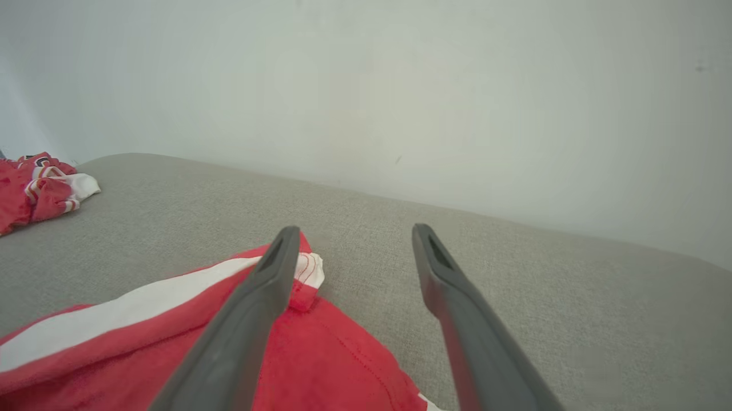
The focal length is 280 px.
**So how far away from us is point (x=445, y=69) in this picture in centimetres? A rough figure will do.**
43 cm

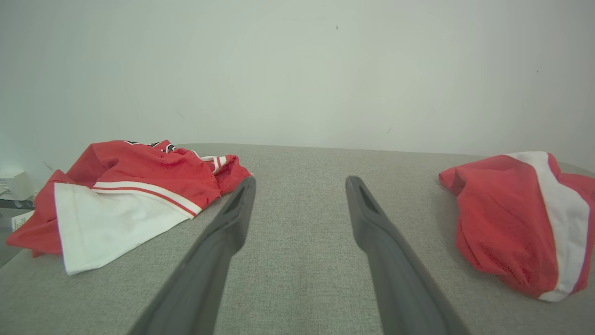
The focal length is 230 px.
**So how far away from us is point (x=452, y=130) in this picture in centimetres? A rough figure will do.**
65 cm

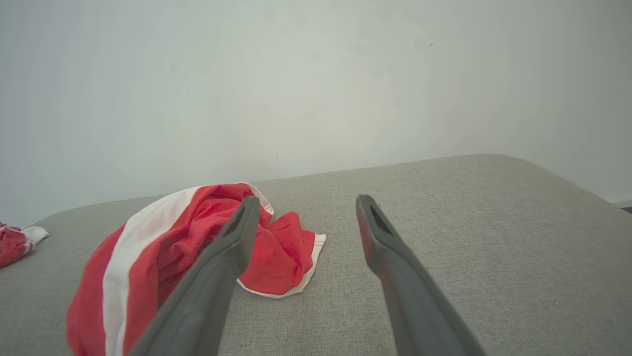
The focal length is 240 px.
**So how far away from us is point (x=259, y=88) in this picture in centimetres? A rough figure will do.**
56 cm

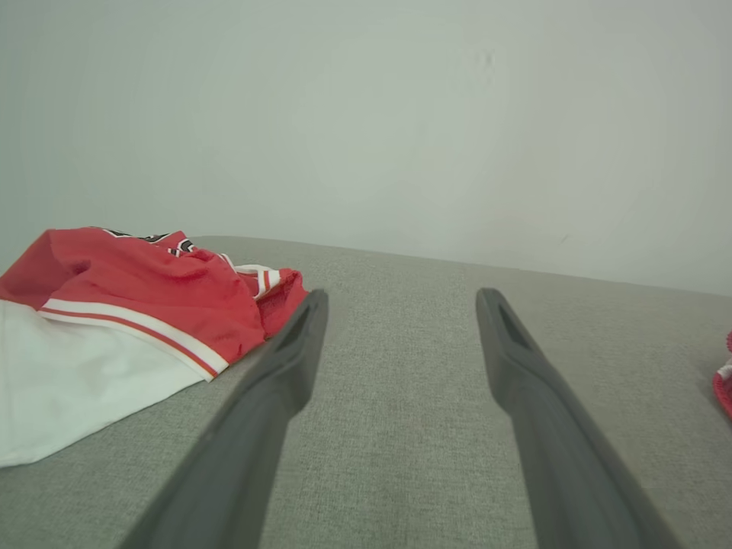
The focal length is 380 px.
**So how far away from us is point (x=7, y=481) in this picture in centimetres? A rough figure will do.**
20 cm

